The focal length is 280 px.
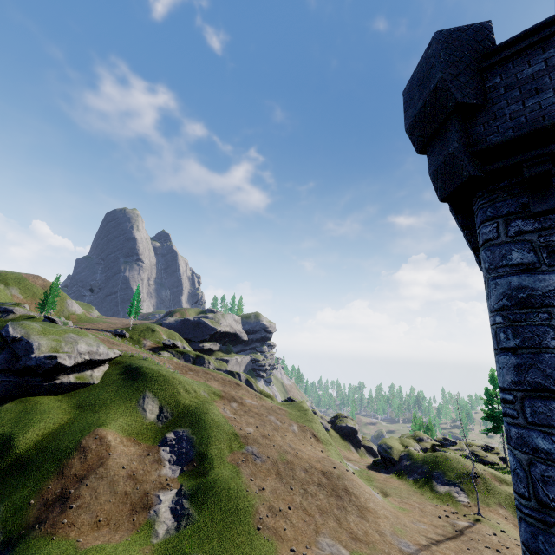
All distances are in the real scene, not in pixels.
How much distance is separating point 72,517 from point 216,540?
372 inches

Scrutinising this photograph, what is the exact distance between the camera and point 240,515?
18094 mm

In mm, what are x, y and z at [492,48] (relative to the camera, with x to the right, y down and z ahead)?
(4062, -4323, 5230)

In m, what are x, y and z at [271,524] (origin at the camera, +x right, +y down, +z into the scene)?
(-0.36, 15.77, 17.73)

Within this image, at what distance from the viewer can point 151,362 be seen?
37844 mm

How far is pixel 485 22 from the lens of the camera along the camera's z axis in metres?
5.62

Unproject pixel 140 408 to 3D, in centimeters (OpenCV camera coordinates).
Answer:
(-1451, 1387, 2948)

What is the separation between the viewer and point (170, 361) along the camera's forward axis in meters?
46.2

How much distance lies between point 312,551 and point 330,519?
3.35 m

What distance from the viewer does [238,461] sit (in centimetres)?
2348

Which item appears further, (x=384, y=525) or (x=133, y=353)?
(x=133, y=353)

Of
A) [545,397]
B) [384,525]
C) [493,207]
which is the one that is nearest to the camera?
[545,397]

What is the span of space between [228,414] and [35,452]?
54.8 feet

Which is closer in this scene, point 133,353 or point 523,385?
point 523,385

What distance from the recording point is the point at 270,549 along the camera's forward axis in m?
16.0

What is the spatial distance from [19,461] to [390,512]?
29245mm

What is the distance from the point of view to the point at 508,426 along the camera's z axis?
14.1 ft

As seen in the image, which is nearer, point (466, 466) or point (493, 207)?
point (493, 207)

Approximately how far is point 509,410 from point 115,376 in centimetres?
3882

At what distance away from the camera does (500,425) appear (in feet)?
126

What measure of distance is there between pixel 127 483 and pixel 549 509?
2579 cm

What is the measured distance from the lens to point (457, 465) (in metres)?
29.5

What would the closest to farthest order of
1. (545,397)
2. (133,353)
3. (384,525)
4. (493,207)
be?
(545,397), (493,207), (384,525), (133,353)
